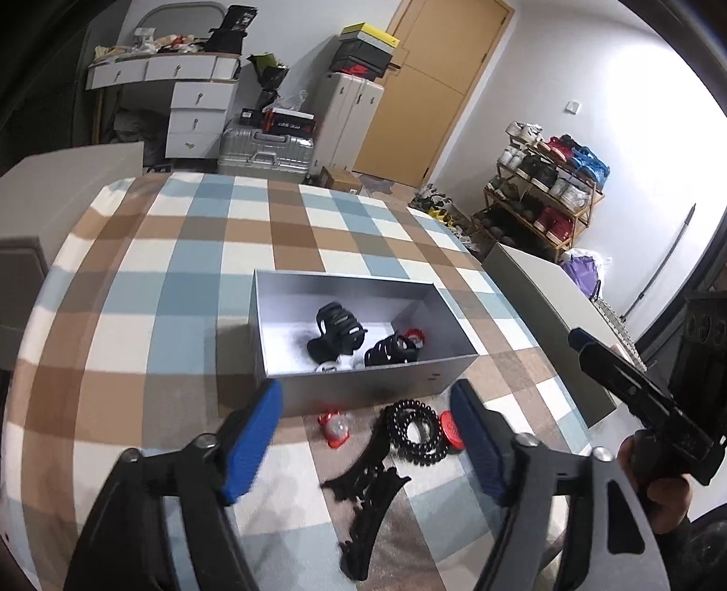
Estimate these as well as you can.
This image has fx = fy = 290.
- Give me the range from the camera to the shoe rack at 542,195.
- 1317 millimeters.
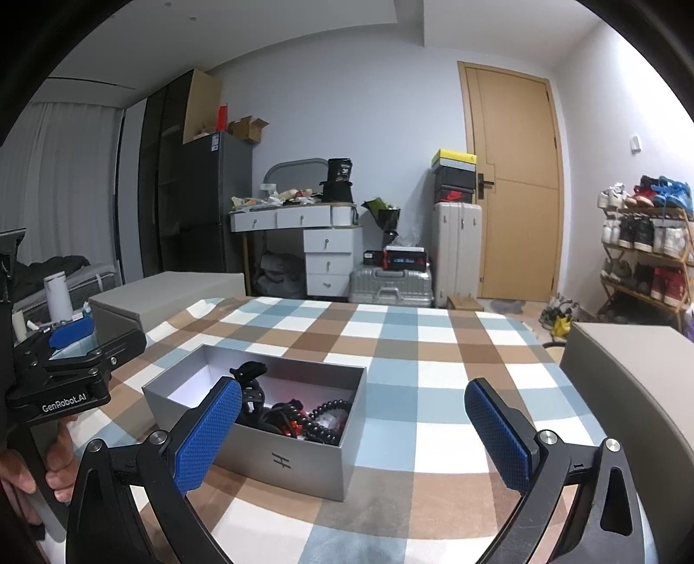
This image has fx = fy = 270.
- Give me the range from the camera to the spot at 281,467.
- 150 millimeters.
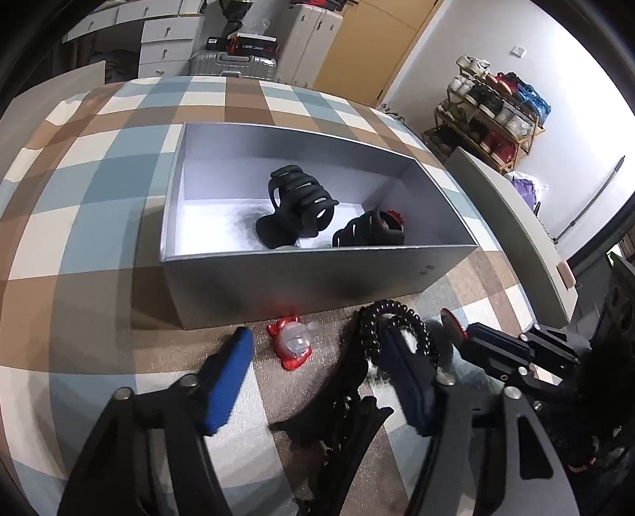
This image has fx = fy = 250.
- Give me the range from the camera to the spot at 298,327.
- 118 millimeters.
